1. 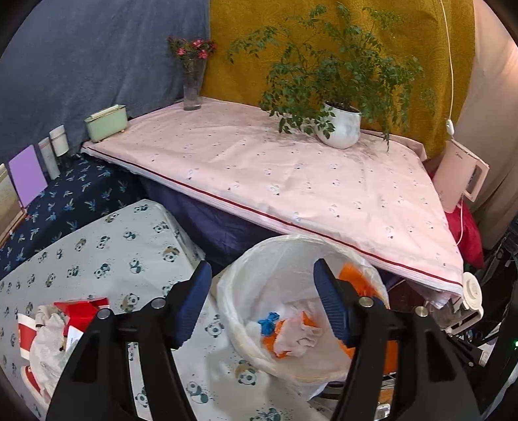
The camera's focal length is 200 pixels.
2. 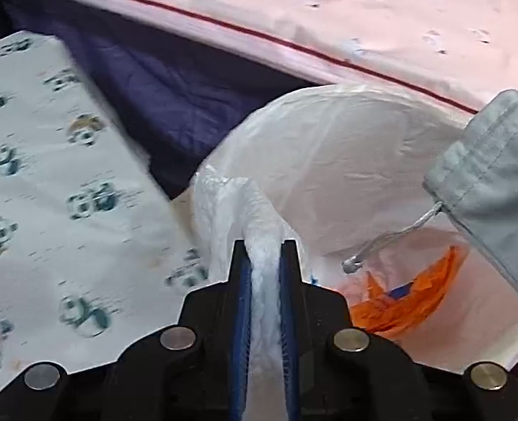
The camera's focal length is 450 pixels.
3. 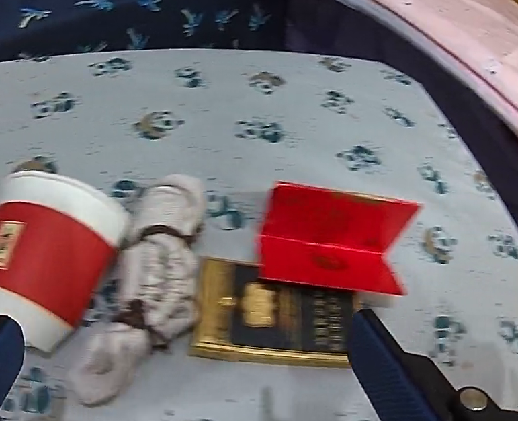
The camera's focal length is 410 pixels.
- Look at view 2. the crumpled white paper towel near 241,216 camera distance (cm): 13.8
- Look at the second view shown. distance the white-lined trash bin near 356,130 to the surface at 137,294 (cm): 23.2
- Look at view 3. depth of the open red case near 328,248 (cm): 26.3
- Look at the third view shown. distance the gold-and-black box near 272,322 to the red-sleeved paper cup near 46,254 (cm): 11.9
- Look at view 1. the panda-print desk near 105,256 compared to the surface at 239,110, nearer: panda-print desk near 105,256
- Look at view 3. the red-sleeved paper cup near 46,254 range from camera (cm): 17.9
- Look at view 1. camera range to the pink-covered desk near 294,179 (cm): 45.9
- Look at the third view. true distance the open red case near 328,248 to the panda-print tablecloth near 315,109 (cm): 14.4
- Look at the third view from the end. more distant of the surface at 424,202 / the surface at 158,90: surface at 158,90
